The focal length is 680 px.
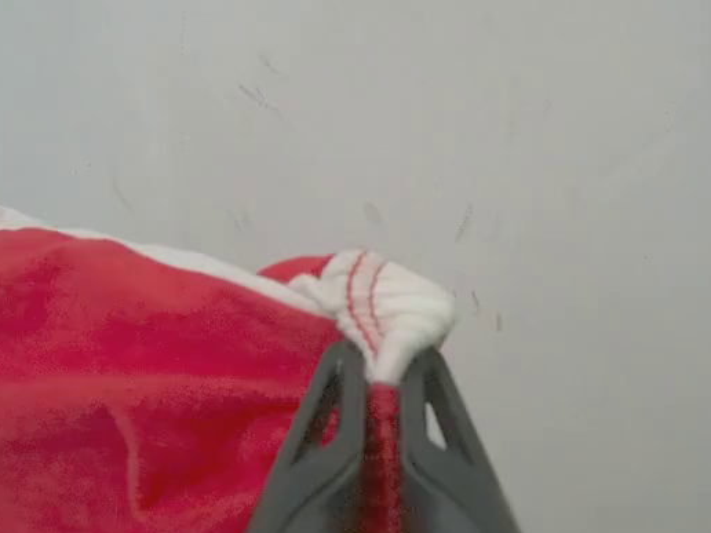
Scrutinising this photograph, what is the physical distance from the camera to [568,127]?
1.254ft

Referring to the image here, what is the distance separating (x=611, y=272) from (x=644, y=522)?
20.4cm

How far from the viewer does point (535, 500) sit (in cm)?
49.9

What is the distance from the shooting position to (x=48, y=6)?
1.597ft

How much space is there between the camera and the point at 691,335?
15.79 inches

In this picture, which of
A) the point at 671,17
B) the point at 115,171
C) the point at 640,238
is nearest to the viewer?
the point at 671,17

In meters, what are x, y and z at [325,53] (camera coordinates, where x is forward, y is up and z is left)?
(0.422, 0.129, 0.017)

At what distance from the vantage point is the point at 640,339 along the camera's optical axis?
0.415 metres

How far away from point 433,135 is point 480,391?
185mm

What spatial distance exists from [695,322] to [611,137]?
125 mm

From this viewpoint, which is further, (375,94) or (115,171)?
(115,171)

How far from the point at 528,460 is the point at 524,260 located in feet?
0.534

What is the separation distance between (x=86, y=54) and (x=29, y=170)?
0.124m

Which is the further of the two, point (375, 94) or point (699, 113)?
point (375, 94)

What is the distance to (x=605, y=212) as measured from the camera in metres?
0.393

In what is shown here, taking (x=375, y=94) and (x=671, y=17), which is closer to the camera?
(x=671, y=17)

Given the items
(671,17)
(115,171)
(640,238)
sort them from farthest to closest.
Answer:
(115,171)
(640,238)
(671,17)

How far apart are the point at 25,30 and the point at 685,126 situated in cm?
44.5

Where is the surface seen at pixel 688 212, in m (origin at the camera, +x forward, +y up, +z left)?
(0.374, 0.031, -0.188)

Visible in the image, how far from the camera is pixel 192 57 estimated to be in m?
0.458

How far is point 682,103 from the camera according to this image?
355mm

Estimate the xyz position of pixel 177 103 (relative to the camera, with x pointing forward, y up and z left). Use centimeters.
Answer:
(47.9, 11.1, 12.2)

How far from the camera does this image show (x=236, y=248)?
509mm
